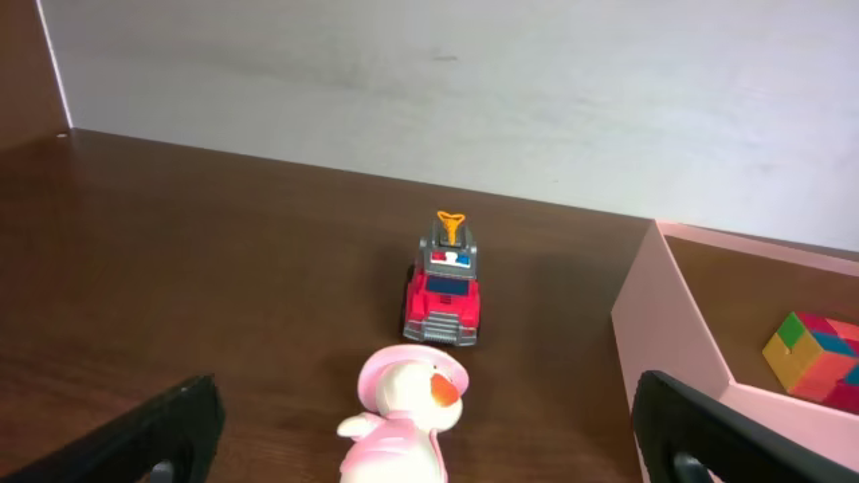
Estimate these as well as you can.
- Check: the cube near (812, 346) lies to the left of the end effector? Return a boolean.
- False
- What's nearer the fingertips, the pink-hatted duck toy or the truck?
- The pink-hatted duck toy
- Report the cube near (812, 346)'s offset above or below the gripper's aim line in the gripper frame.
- Down 5.7 inches
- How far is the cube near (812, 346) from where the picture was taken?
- About 13.1 inches
